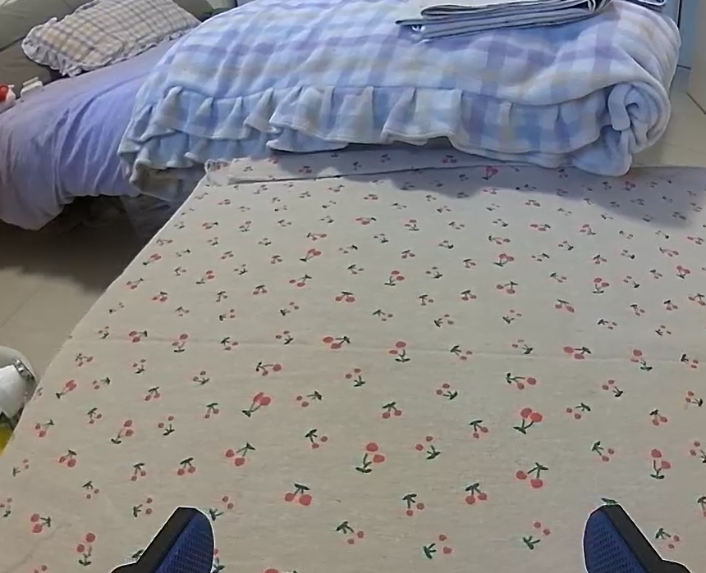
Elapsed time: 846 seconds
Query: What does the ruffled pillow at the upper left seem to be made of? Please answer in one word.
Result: Fabric
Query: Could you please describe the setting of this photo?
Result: It looks like a bedroom, with a cloth-covered surface in front and bedding behind it.
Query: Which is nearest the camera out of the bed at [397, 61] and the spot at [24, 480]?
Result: Looks like the spot at [24, 480].
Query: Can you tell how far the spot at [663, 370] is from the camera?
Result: Depth: 264 millimeters.
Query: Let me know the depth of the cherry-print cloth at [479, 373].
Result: 281 millimeters from the camera.
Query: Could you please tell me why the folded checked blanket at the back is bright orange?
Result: It isn't orange; it's blue, purple and white.
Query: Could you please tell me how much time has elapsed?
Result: 846 seconds
